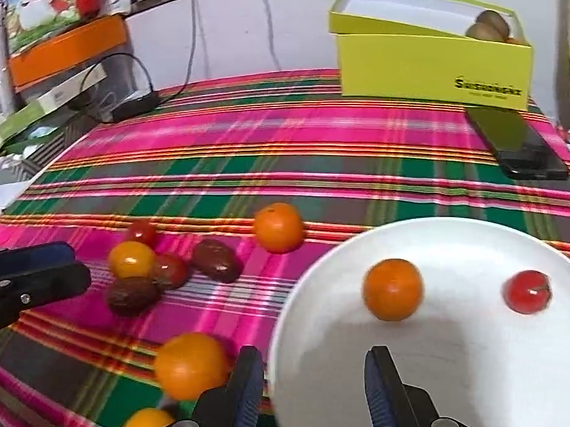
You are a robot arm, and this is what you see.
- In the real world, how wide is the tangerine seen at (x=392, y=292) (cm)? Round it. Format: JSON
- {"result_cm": 3}
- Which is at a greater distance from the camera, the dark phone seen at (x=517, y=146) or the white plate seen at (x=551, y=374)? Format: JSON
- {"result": "dark phone"}
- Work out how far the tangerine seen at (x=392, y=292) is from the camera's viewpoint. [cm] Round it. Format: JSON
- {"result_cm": 20}
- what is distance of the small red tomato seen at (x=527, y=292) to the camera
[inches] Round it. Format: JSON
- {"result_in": 7}
